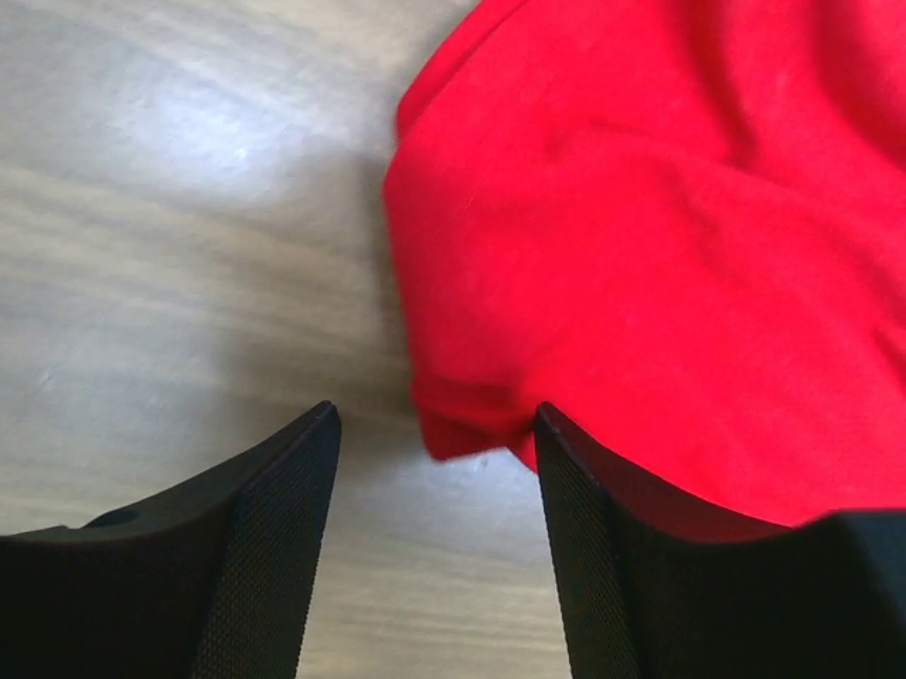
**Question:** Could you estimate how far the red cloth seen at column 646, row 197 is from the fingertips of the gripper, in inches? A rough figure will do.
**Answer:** approximately 3 inches

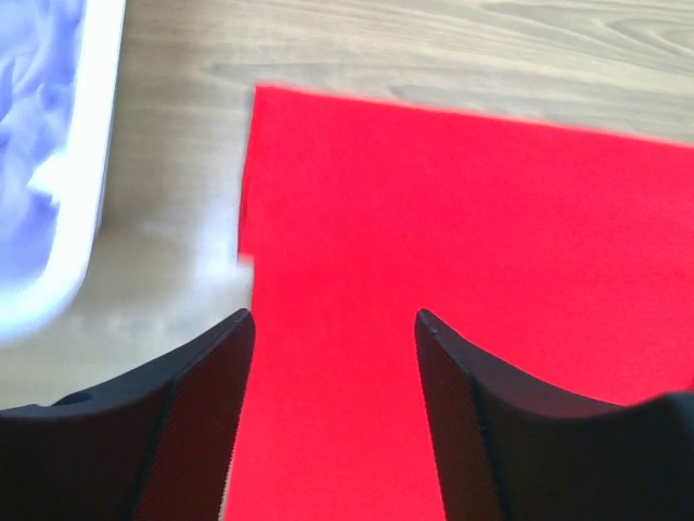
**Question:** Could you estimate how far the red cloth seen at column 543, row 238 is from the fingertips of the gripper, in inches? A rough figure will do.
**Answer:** approximately 8 inches

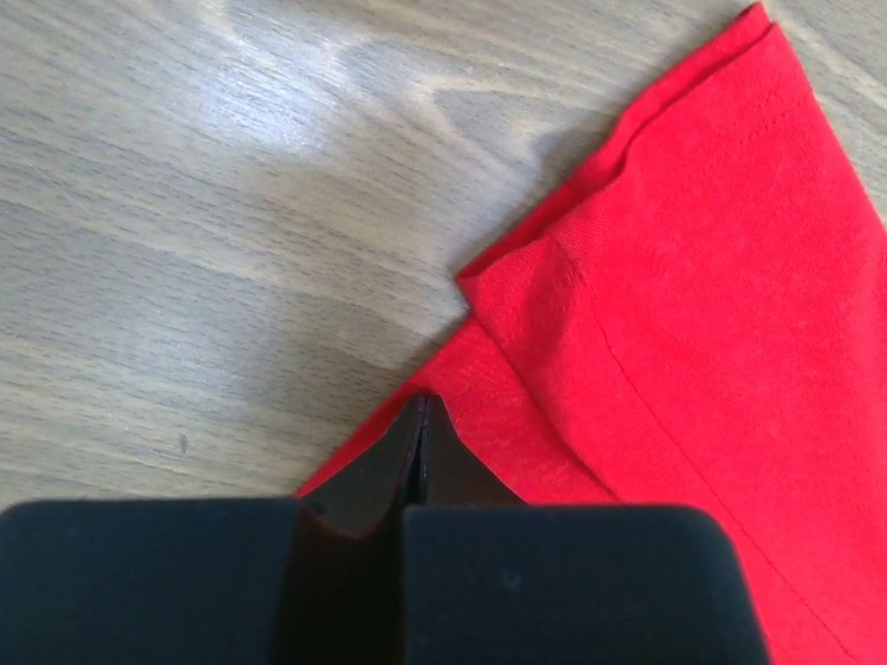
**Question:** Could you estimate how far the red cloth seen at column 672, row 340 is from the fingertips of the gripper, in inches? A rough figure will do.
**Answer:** approximately 3 inches

